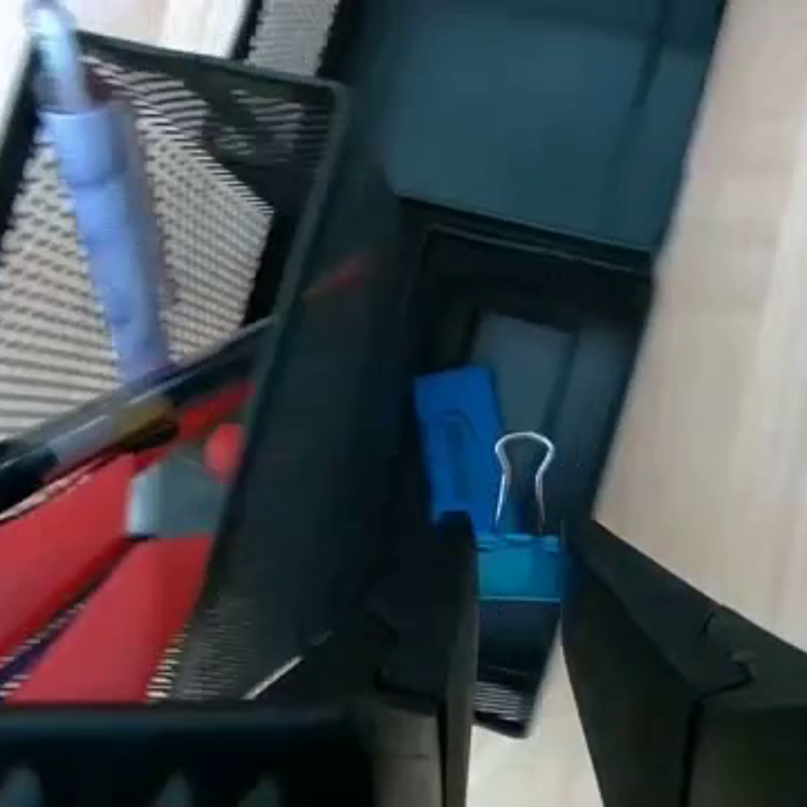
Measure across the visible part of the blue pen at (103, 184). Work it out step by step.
True size: about 1.3 cm
Edge pixels: (68, 195), (145, 172)
Size in pixels = sqrt((145 - 68)^2 + (195 - 172)^2) = 80 px
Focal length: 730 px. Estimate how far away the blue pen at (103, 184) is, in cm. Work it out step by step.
Depth = focal length * true size / size in pixels = 730 * 1.3 / 80 = 11.9 cm
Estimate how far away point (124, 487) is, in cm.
11.6
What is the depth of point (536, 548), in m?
0.103
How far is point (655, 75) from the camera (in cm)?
19.3
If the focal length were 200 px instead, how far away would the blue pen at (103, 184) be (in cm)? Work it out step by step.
Depth = focal length * true size / size in pixels = 200 * 1.3 / 80 = 3.2 cm
